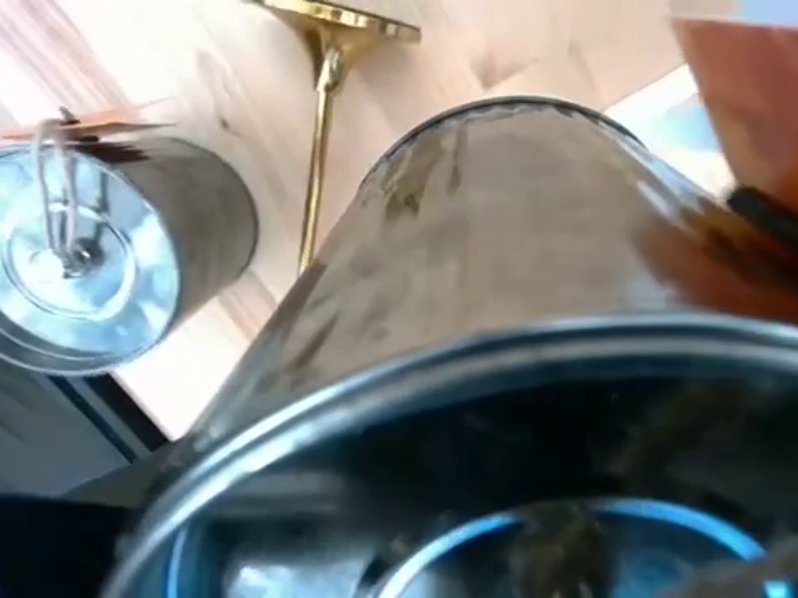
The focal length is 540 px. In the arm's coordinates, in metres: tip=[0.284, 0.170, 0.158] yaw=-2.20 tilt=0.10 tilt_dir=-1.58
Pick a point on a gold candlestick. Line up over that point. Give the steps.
Gold candlestick: pixel (339, 30)
Spot straight below the gripper: (471, 234)
Gap right in the image ≈ -0.049 m
Gap up in the image ≈ 0.082 m
Image right, in the arm's axes = (cos(yaw), sin(yaw)) = (cos(-2.20), sin(-2.20)) = (-0.589, -0.808)
Image up, in the arm's axes = (-sin(yaw), cos(yaw)) = (0.808, -0.589)
Move = gap right × image right + gap up × image up = -0.049 × (-0.589, -0.808) + 0.082 × (0.808, -0.589) = (0.095, -0.009) m
Goal = tip + move = (0.284, 0.170) + (0.095, -0.009) = (0.379, 0.161) m
Distance to move = √(0.095² + (-0.009)²) = 0.095 m
Lined up to begin with (within 0.02 m)? 0.095 ≥ 0.02, so no
